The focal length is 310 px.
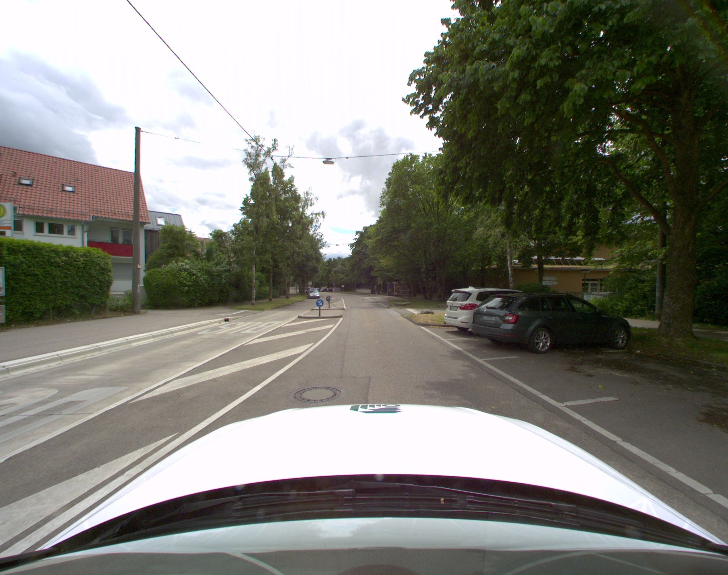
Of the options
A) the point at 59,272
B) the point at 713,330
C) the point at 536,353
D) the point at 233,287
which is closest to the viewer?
the point at 536,353

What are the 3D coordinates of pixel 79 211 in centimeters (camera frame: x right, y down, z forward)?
(-2022, -535, 2238)

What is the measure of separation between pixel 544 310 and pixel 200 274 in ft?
68.8

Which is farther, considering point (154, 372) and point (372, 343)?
point (372, 343)

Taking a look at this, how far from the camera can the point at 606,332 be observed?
7.89 meters

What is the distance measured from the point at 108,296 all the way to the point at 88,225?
1367cm

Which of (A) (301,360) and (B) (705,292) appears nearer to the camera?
(A) (301,360)

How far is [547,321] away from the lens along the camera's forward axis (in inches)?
290

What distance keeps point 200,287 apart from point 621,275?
26682 millimetres

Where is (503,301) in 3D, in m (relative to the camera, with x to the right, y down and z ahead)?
(3.50, 0.35, 7.59)

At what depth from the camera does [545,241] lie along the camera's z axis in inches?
947

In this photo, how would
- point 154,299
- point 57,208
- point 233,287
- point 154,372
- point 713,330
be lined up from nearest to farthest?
point 154,372 → point 713,330 → point 154,299 → point 57,208 → point 233,287

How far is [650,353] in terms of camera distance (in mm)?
7455

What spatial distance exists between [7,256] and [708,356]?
64.4ft

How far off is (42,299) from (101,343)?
19.7 ft

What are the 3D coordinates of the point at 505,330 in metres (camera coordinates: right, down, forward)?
(3.39, 1.02, 7.25)

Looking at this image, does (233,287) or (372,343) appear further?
(233,287)

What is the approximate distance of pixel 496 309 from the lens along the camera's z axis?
24.6 ft

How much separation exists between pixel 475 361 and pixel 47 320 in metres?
15.3

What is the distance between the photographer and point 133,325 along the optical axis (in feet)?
39.2

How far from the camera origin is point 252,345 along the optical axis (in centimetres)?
842

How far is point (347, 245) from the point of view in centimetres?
7232

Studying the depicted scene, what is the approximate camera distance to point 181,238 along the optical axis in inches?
899
